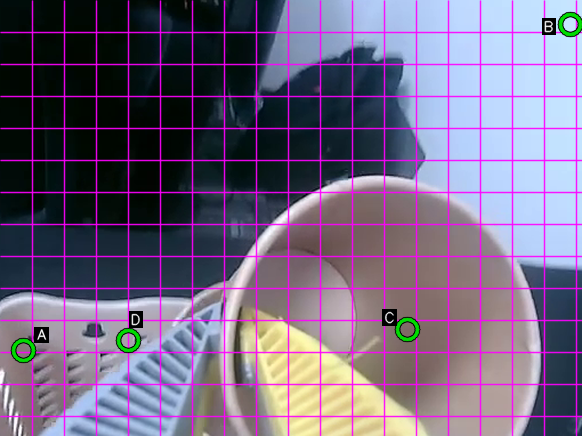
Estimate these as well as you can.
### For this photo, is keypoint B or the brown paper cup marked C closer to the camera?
brown paper cup marked C

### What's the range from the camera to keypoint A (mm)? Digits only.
235

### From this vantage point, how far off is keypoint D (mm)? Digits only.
254

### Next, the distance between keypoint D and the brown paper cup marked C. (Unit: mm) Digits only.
144

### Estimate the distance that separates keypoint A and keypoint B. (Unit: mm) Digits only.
889

